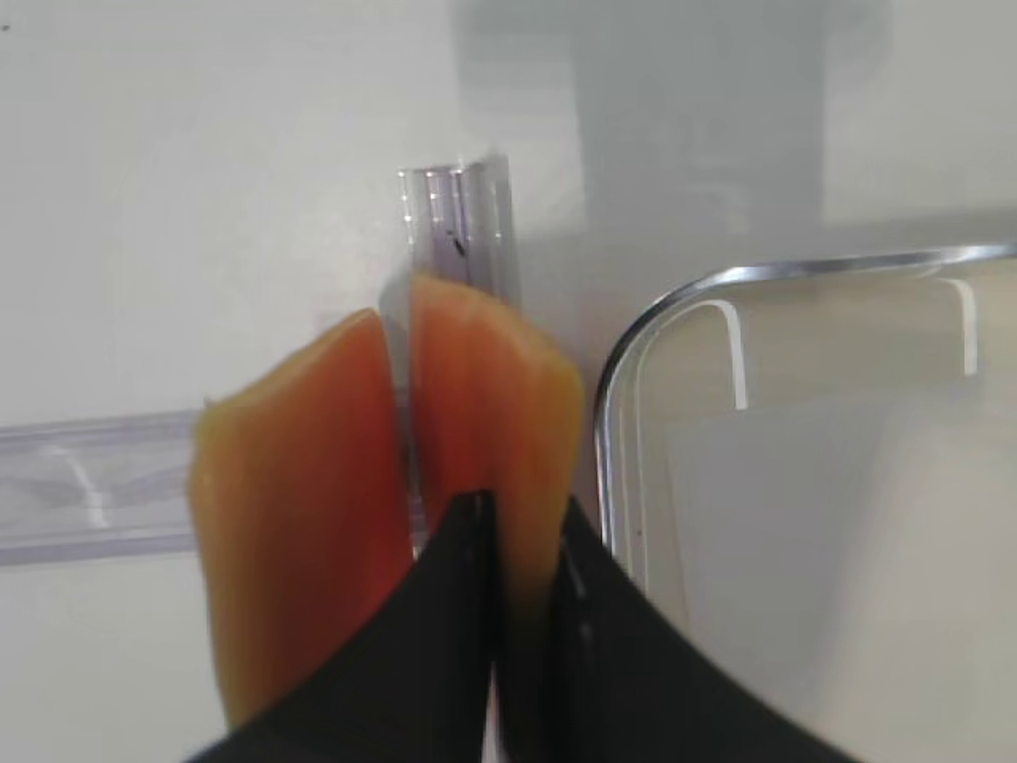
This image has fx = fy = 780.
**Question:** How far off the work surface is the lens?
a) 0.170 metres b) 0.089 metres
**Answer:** a

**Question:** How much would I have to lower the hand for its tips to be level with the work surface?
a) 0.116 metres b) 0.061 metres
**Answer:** b

